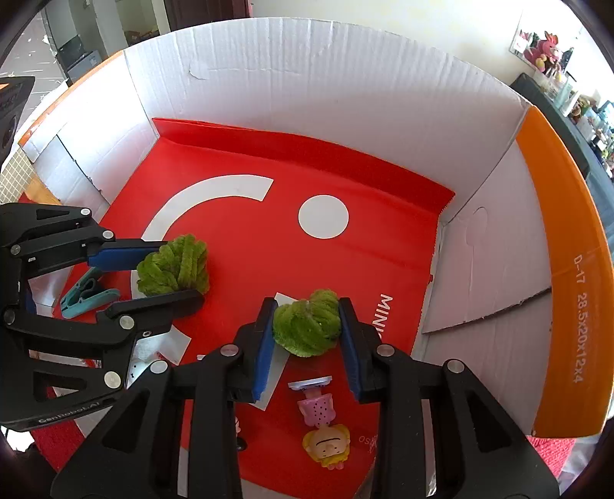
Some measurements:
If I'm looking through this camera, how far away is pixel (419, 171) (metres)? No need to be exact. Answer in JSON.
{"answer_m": 0.13}
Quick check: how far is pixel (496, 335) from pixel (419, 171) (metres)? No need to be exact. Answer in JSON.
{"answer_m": 0.10}
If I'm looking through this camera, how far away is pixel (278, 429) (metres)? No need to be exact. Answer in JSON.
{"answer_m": 0.09}
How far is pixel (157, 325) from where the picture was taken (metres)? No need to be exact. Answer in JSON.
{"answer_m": 0.09}
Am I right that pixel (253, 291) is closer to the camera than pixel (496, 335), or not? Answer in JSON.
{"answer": false}
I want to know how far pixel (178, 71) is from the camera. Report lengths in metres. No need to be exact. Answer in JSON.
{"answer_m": 0.12}
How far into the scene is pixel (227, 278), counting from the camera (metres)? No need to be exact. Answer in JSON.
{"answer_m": 0.13}
